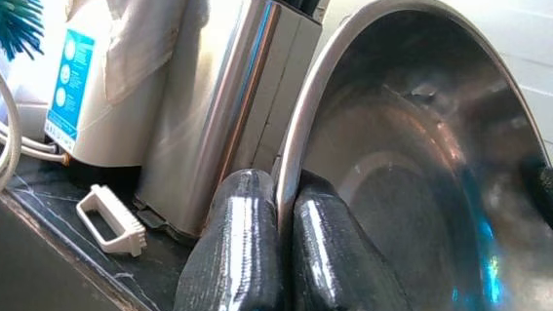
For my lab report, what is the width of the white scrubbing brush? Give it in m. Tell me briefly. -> 0.035 m or so.
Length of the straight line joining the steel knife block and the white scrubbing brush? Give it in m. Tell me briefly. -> My estimate is 0.134 m.
